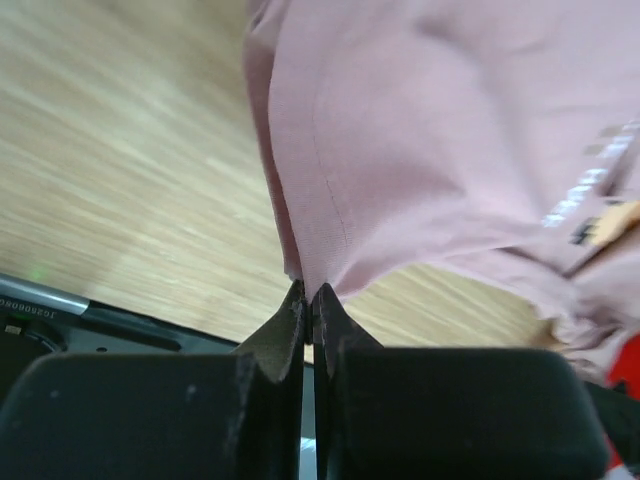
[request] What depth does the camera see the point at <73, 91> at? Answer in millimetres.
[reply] The camera is 162 mm from the point at <73, 91>.
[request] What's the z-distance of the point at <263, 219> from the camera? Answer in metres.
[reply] Roughly 0.230 m.
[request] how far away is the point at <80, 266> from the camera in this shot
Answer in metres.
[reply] Maybe 0.218 m.
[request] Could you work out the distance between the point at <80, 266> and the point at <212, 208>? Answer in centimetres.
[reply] They're about 8.2 cm apart.
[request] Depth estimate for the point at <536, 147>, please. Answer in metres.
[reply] That's 0.251 m.
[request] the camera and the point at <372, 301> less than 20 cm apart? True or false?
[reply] false
